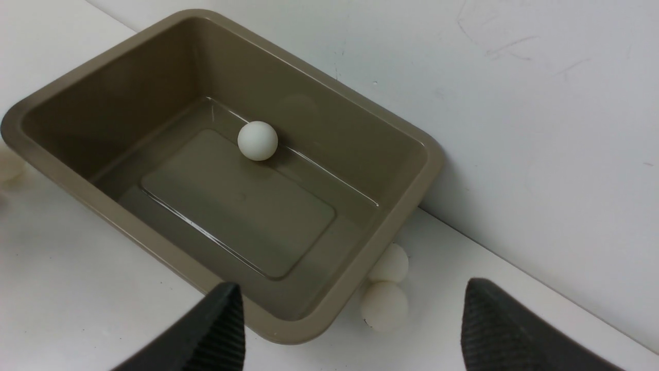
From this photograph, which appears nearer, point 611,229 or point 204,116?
point 611,229

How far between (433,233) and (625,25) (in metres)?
0.250

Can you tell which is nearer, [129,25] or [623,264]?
[623,264]

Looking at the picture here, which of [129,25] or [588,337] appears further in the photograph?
[129,25]

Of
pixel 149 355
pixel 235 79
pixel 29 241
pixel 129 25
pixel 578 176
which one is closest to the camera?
pixel 149 355

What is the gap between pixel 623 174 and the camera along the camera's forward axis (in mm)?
345

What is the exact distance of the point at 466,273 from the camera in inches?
17.80

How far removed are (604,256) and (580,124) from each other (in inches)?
5.22

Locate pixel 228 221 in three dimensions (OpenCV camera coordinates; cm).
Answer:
(-10.6, 2.7, 44.7)

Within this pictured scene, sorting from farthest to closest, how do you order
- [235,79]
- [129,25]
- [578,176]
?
1. [129,25]
2. [235,79]
3. [578,176]

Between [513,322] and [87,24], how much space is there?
0.637 m

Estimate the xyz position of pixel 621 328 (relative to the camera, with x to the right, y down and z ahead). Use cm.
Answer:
(26.7, 12.8, 44.3)

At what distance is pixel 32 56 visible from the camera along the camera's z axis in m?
0.529

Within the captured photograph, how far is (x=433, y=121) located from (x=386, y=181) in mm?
82

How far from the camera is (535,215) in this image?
41.5cm

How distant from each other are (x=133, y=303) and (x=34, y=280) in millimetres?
83

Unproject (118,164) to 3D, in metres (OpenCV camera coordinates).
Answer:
(-0.219, -0.029, 0.465)

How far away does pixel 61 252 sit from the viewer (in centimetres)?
40.2

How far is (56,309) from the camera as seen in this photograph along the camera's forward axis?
37.4 centimetres

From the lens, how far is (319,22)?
1.373ft

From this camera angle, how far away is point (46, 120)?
1.281ft

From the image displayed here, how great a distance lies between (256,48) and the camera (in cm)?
45.6

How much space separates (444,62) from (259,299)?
250 millimetres
